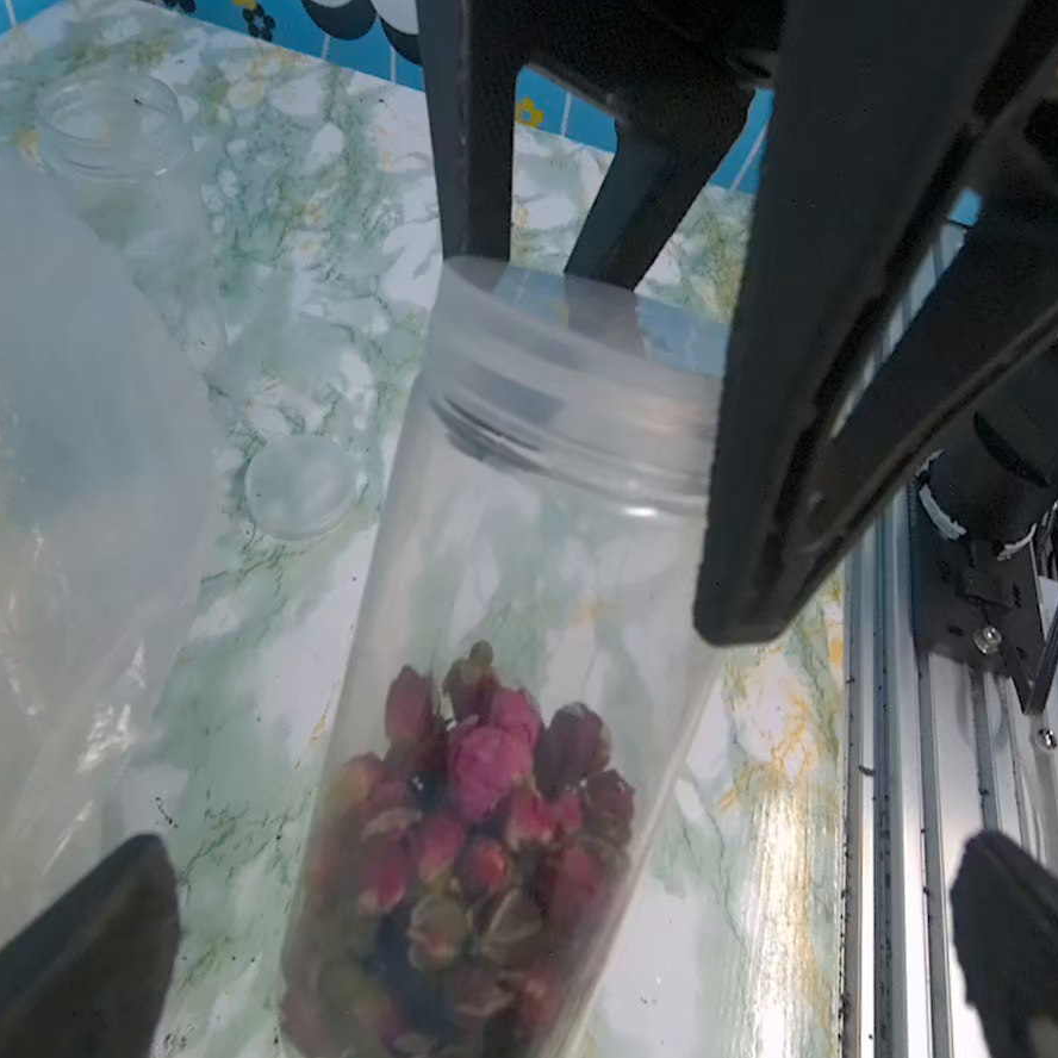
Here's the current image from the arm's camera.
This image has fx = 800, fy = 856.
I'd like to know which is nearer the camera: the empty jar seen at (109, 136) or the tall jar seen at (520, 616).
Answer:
The tall jar.
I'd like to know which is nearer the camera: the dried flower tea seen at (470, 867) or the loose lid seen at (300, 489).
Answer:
The dried flower tea.
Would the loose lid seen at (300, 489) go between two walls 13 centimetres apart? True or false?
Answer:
True.
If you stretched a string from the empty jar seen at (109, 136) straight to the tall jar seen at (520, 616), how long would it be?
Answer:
24.7 inches.
